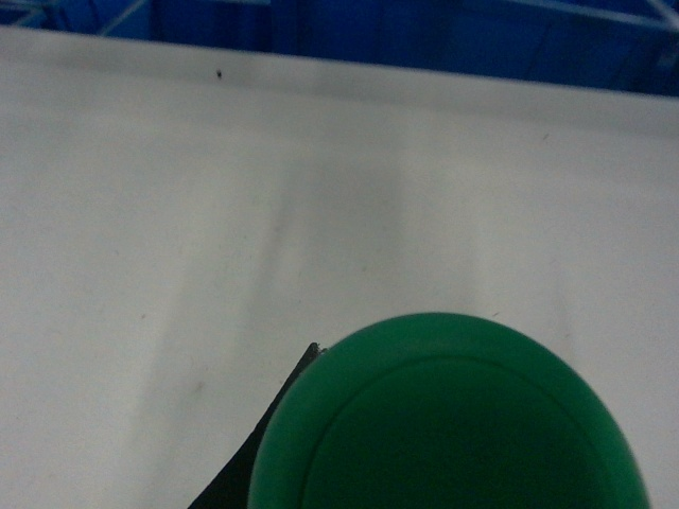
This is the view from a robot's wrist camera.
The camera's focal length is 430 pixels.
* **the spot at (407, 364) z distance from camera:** 71 millimeters.
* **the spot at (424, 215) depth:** 220 millimeters.
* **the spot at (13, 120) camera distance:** 251 millimeters.
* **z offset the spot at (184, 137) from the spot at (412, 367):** 174 millimeters.
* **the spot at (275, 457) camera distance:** 64 millimeters.
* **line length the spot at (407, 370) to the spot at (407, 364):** 1 millimeter.
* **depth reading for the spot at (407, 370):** 71 millimeters.
